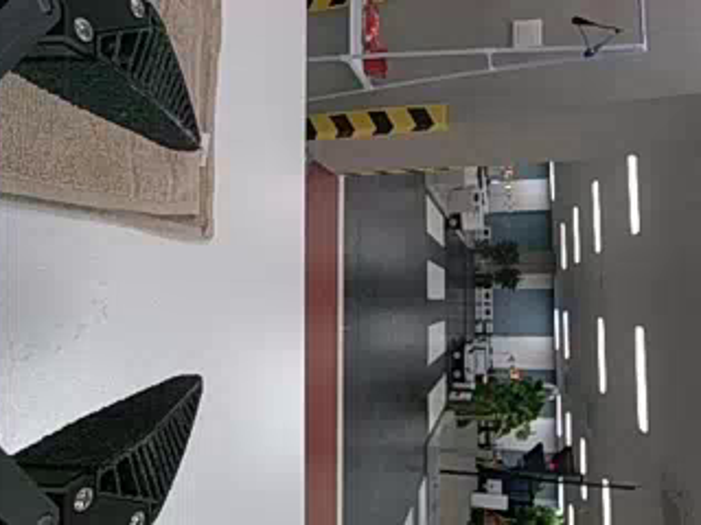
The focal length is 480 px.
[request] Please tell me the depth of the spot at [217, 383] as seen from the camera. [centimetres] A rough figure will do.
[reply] about 40 centimetres
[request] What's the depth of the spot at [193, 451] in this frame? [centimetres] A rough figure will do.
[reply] about 37 centimetres
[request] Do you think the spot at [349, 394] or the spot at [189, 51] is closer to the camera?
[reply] the spot at [189, 51]
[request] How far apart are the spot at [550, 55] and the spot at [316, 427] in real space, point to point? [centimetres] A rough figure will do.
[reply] about 224 centimetres
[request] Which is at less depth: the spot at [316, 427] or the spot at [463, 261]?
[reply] the spot at [316, 427]
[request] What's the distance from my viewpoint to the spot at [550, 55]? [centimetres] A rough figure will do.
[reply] about 199 centimetres
